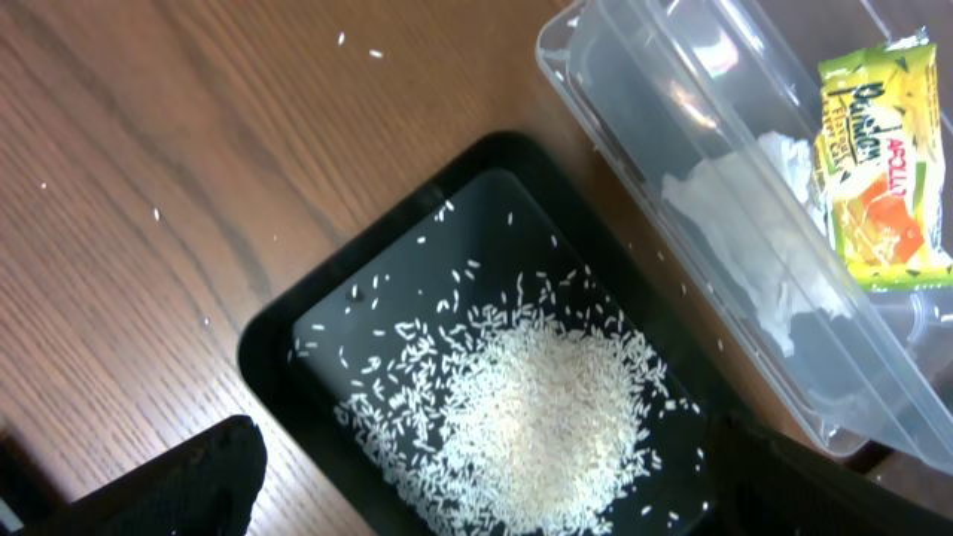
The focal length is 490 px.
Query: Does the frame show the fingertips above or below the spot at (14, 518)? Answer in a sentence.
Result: The fingertips appear above the spot at (14, 518) in the frame.
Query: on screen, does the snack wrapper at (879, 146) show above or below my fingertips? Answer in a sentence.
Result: The snack wrapper at (879, 146) appears above the fingertips in the picture.
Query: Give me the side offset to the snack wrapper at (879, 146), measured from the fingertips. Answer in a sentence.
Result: The side offset from the fingertips to the snack wrapper at (879, 146) works out to 212 millimetres to the right.
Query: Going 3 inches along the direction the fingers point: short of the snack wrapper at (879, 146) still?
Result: Yep.
